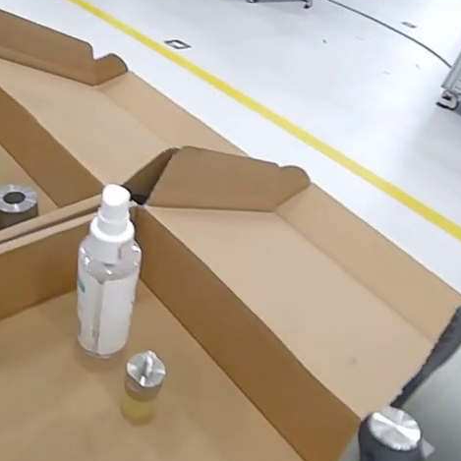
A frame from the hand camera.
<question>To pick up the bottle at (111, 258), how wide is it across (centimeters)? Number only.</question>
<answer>4.0</answer>
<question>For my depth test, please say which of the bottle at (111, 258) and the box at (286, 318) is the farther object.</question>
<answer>box</answer>
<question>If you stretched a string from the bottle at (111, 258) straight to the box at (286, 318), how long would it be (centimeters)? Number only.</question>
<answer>13.8</answer>
